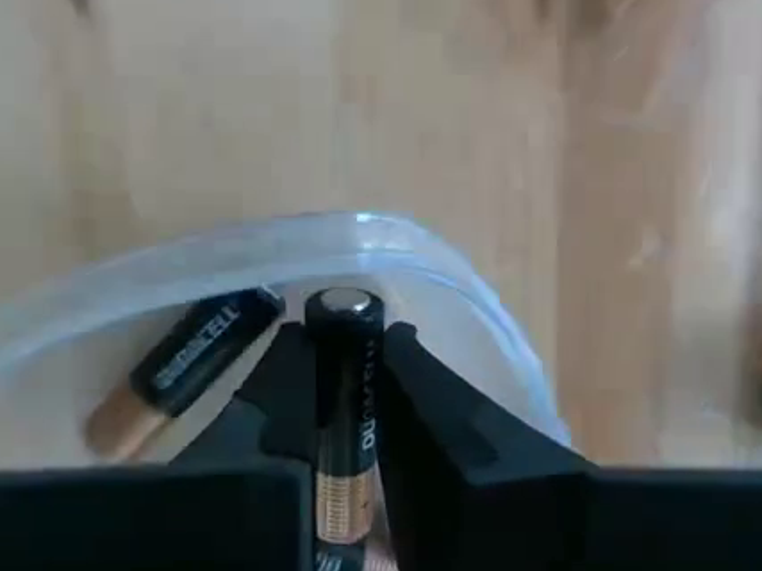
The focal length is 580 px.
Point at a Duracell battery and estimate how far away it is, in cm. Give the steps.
Position in the image: (225, 322)
Endpoints: (157, 344), (204, 391)
Apparent size = √((204 - 157)² + (391 - 344)²) = 66 px
Real size ≈ 1.3 cm
Depth = focal length · real size / apparent size = 580 · 1.3 / 66 = 11.4 cm
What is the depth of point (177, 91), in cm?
10.9
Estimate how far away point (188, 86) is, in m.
0.109
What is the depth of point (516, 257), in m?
0.121
